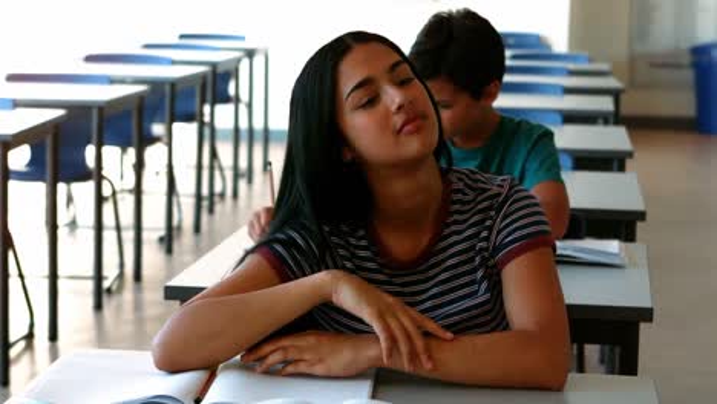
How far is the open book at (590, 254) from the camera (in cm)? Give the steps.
Edge pixels: (555, 252), (623, 255)
Actual size ~ 13.7 cm
Size in pixels = sqrt((623 - 555)**2 + (255 - 252)**2) = 68 px
Focal length ~ 1420 px
Depth = focal length * actual size / size in pixels = 1420 * 13.7 / 68 = 286.1 cm
